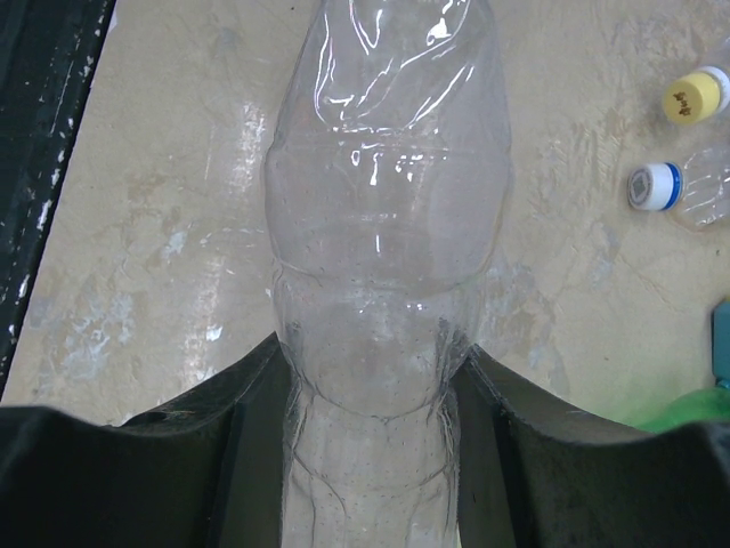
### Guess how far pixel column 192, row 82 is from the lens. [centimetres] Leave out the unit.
27.8

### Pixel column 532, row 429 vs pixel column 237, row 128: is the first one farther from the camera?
no

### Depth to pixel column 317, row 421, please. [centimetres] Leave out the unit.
9.6

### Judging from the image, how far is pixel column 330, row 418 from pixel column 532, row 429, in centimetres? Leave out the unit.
4.5

